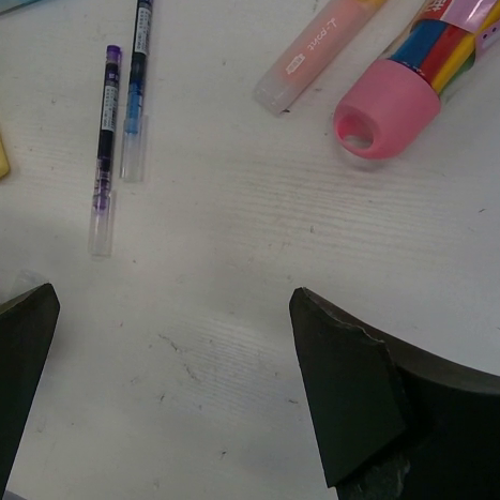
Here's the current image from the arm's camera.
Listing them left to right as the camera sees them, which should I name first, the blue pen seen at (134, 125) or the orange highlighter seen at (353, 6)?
the blue pen
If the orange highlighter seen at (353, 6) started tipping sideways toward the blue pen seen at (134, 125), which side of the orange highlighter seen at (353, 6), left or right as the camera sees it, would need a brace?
left
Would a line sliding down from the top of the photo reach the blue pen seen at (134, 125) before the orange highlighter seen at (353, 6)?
no
